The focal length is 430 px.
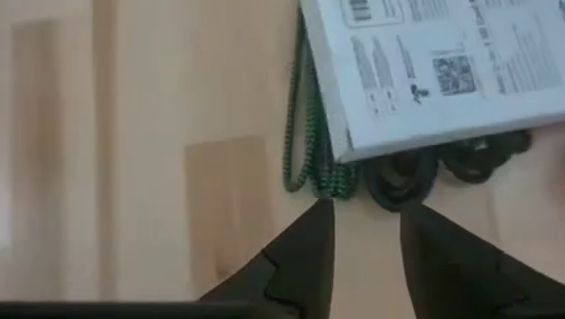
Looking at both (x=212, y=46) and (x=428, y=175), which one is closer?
(x=428, y=175)

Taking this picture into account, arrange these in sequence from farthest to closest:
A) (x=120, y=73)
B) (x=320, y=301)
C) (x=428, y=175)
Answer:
1. (x=120, y=73)
2. (x=428, y=175)
3. (x=320, y=301)

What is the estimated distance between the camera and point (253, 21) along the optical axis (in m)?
0.205

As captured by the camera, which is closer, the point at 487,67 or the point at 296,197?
the point at 487,67

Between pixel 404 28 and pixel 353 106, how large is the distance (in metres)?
0.035

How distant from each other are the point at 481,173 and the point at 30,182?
0.675 ft

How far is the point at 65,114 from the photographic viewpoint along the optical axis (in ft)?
0.711

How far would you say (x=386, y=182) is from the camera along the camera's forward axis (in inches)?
6.72

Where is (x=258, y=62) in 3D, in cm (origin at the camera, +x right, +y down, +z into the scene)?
(-1.1, -4.6, 20.2)

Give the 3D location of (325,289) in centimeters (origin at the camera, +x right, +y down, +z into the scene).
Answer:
(0.9, 2.5, 8.3)

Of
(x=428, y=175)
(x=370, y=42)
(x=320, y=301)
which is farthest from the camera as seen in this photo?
(x=428, y=175)

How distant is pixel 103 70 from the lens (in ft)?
0.708

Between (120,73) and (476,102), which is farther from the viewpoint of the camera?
(120,73)

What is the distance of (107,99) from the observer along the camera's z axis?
0.700 feet

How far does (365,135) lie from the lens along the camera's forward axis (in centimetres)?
12.7

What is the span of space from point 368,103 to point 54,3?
0.182 metres

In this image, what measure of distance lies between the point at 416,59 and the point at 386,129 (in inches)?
1.12

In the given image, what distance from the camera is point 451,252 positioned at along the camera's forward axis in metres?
0.074

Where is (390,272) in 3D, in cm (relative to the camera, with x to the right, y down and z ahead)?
(4.6, 4.8, 17.9)

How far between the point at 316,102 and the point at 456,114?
6.2 centimetres

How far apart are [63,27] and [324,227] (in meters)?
0.196

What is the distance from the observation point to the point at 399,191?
0.545 feet

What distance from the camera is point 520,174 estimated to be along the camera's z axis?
6.80 inches
